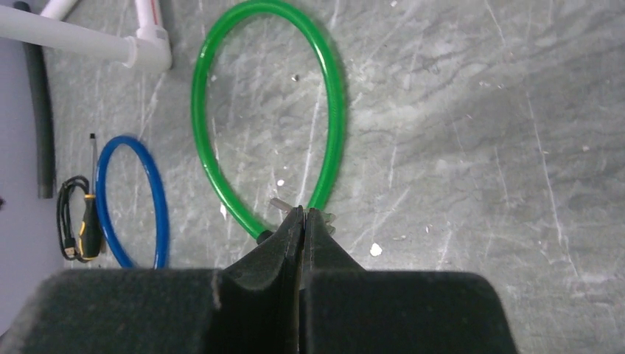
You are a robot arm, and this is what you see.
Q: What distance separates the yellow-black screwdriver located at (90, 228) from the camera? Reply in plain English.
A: Looks like 50.2 cm.
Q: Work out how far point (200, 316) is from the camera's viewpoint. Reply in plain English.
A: Roughly 3.1 cm.
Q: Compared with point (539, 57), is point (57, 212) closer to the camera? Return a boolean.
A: False
